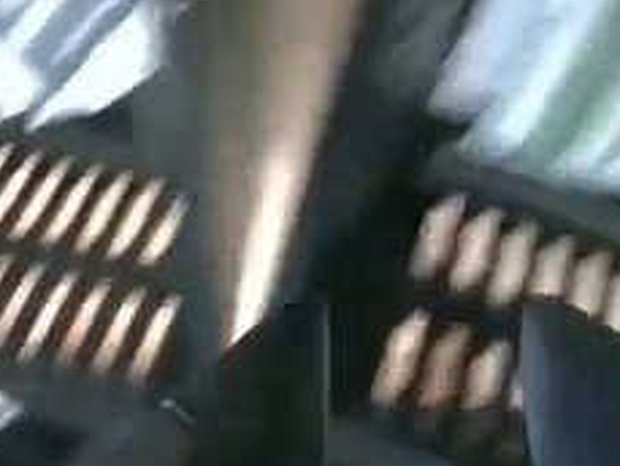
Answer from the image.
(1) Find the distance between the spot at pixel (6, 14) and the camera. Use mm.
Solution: 161
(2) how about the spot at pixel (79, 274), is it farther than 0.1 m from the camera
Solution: Yes.
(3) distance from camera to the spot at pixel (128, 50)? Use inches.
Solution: 6.2
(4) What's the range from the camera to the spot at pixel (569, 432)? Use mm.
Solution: 88
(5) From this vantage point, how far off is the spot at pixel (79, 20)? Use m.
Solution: 0.156
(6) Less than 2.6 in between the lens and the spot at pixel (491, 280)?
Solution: No.
